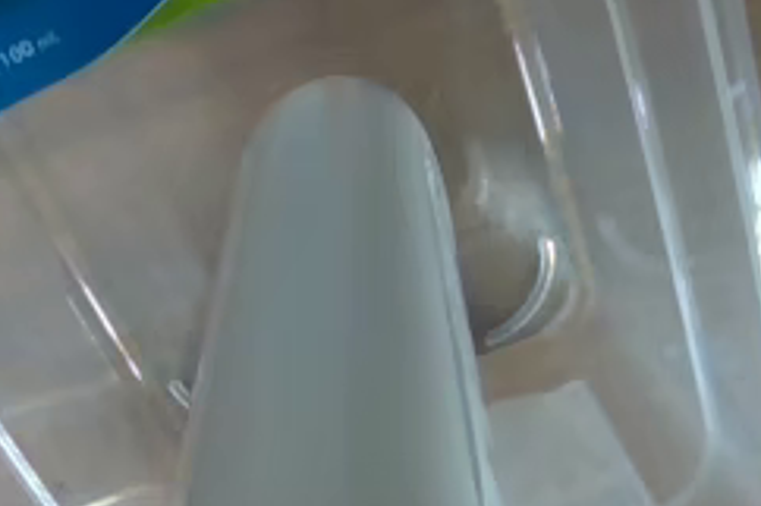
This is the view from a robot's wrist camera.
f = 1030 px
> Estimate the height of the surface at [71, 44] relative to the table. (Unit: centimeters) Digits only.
8.3
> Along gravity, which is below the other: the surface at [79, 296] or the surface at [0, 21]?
surface at [79, 296]
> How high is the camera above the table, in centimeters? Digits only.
22.3
